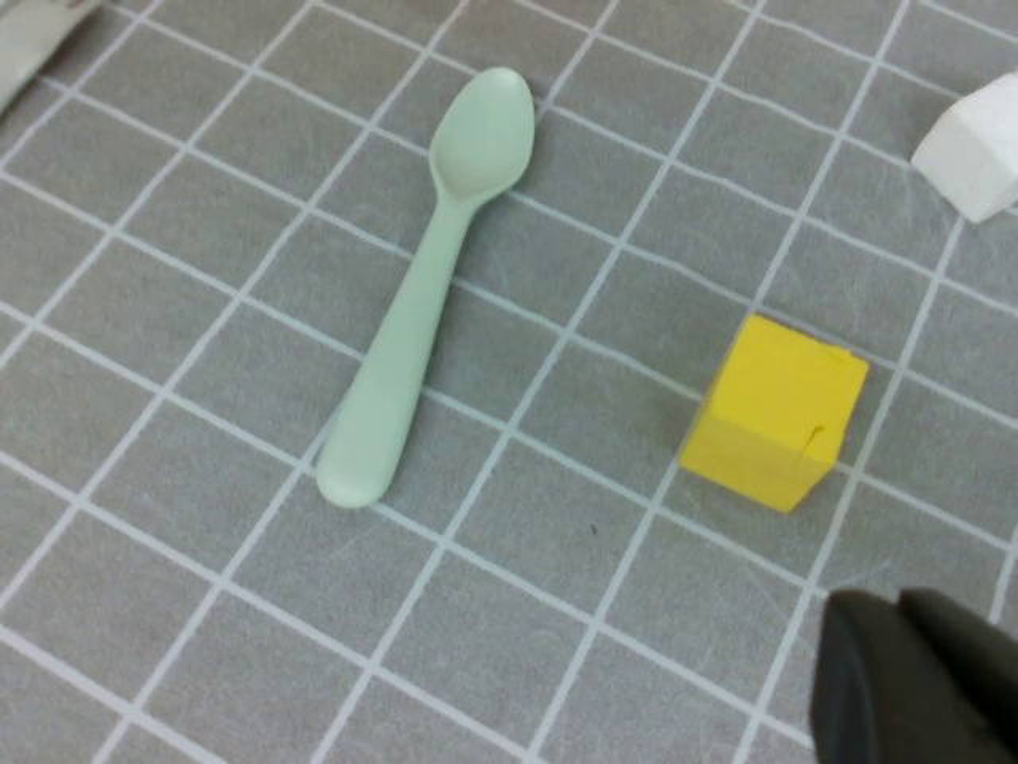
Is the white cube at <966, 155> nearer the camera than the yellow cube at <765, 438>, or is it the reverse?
the yellow cube
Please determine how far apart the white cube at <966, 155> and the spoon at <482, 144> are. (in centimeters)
15.9cm
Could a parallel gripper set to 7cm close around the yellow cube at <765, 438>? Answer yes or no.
yes
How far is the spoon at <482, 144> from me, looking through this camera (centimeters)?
32.8cm
